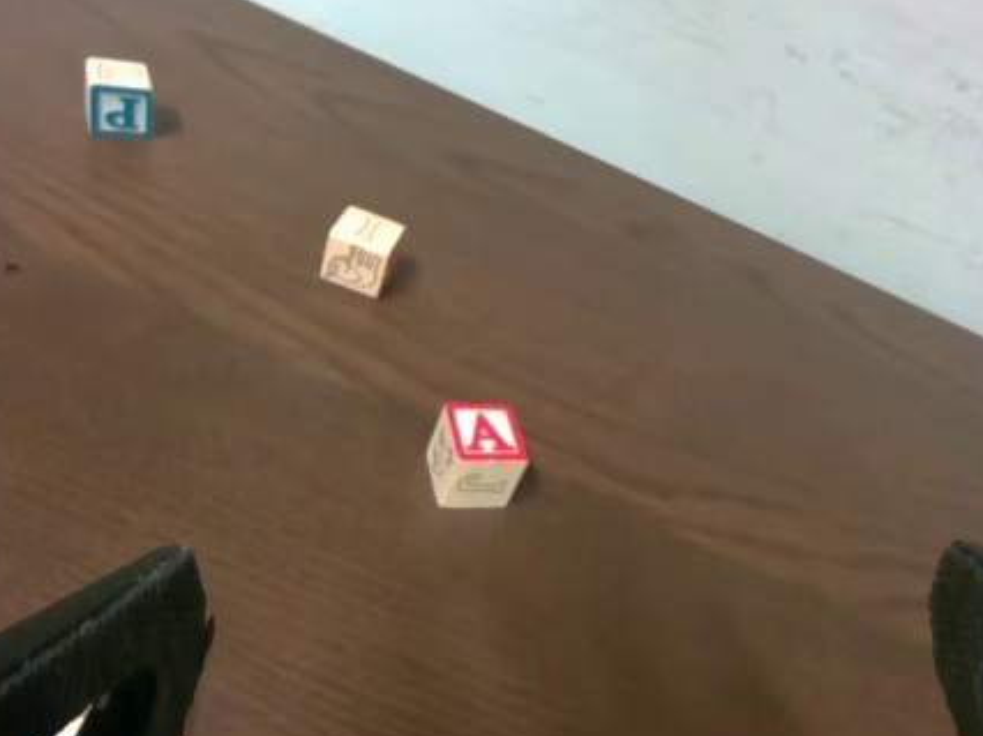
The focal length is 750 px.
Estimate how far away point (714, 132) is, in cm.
59.6
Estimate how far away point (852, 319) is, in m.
0.554
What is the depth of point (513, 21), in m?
0.582
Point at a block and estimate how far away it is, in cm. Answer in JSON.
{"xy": [478, 446], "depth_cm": 28.8}
